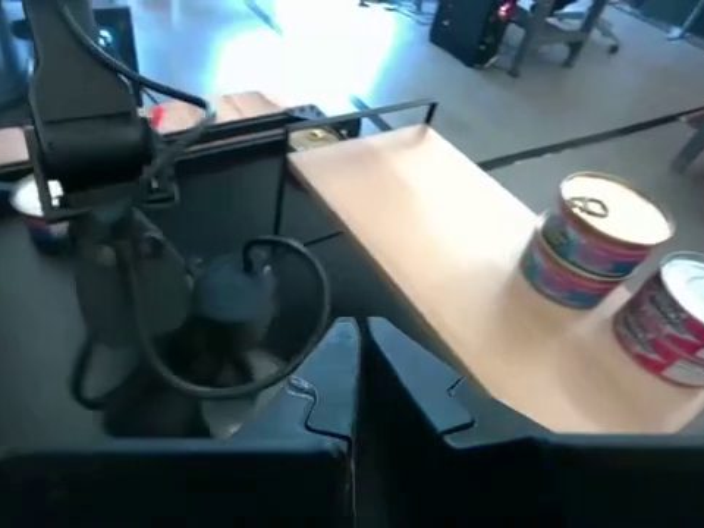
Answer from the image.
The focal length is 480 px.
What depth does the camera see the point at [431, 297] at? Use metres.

About 0.405 m.

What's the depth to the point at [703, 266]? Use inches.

15.4 in, roughly.

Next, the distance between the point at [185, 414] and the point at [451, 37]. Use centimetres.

Best guess: 348.5 cm.

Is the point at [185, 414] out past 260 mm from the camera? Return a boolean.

True

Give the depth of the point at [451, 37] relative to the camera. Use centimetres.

Close to 335.6 cm.

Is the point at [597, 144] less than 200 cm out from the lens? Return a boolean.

False

